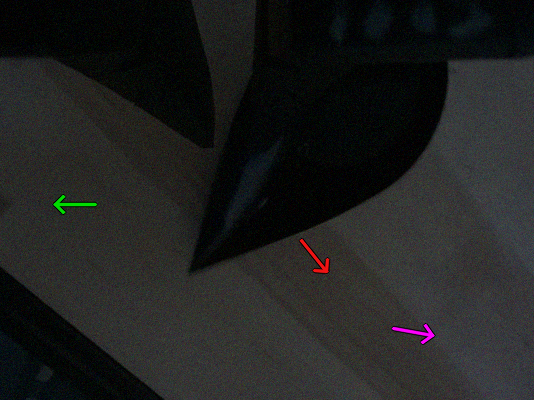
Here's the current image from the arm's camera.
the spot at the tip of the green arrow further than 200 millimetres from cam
nope
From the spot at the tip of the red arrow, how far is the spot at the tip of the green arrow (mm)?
97
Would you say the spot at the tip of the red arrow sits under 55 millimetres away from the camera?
nope
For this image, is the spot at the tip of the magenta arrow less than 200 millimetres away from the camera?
yep
